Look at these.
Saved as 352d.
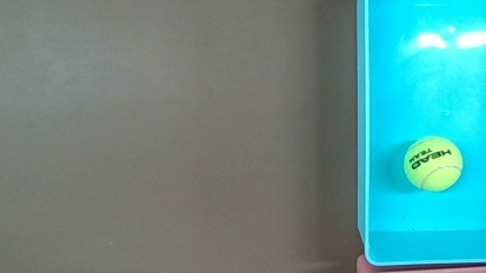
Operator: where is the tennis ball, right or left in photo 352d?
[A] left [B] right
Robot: [B] right
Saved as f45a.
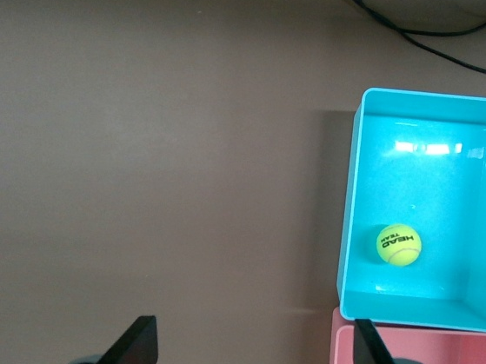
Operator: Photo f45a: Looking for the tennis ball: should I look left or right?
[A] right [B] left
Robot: [A] right
